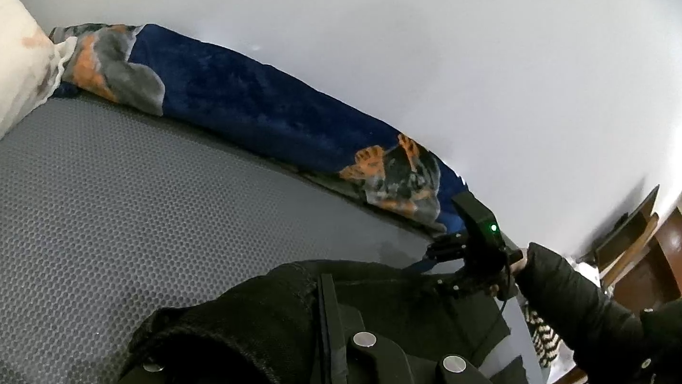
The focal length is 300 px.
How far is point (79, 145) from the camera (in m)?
0.23
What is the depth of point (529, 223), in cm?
77.4
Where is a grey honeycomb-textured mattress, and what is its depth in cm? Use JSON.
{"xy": [111, 225], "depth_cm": 21.0}
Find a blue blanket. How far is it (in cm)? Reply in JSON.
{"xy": [253, 106], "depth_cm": 32.3}
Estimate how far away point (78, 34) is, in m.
0.24
